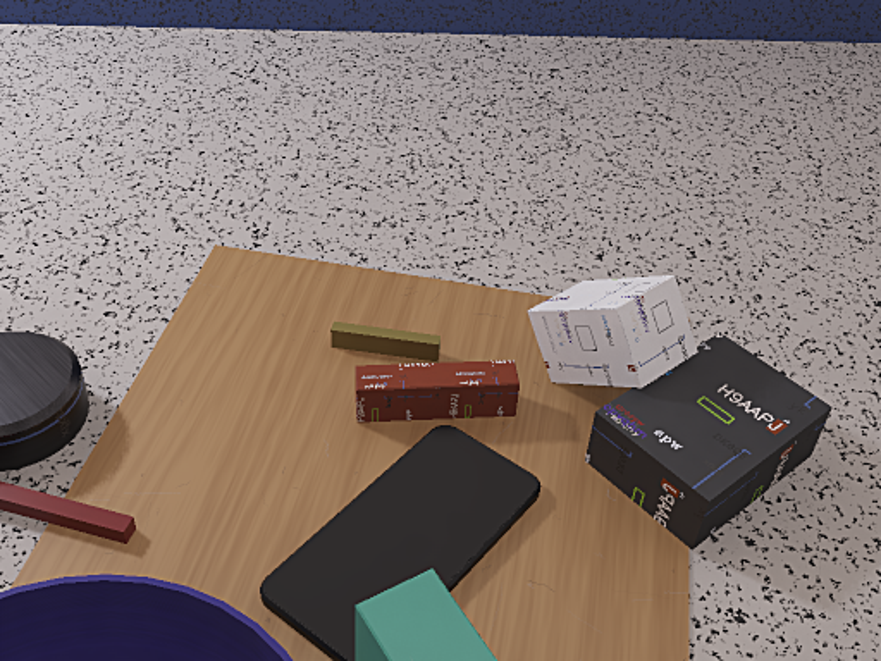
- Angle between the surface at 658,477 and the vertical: 0°
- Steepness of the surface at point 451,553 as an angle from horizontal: 0°
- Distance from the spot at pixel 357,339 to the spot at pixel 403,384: 6.7cm
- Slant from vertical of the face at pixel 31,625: 18°
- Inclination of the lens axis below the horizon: 41°
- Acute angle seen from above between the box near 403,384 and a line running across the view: 6°
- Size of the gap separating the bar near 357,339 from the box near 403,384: 2.9cm
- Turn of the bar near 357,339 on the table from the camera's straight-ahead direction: 84°
